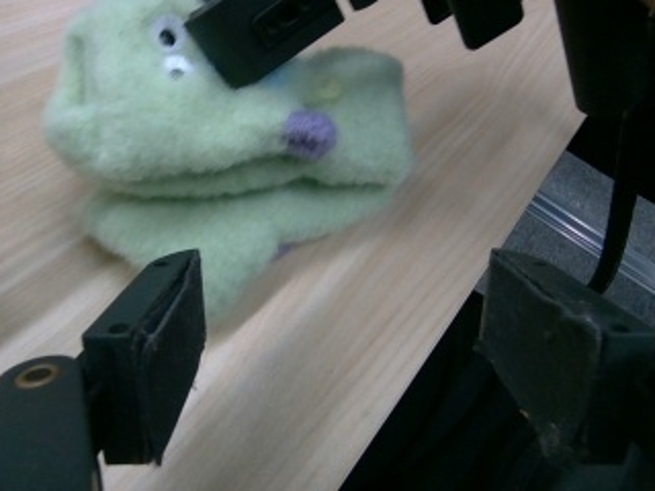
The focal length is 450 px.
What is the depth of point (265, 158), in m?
0.135
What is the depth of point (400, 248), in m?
0.170
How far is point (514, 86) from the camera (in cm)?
24.7
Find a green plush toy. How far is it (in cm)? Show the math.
Pixel: (232, 172)
Endpoints: (46, 112), (376, 208)
Span in the image = √((376 - 46)² + (208 - 112)²) = 344 px
Physical span ≈ 11.0 cm
Depth = focal length · physical span / span in the image = 450 · 11.0 / 344 = 14.4 cm
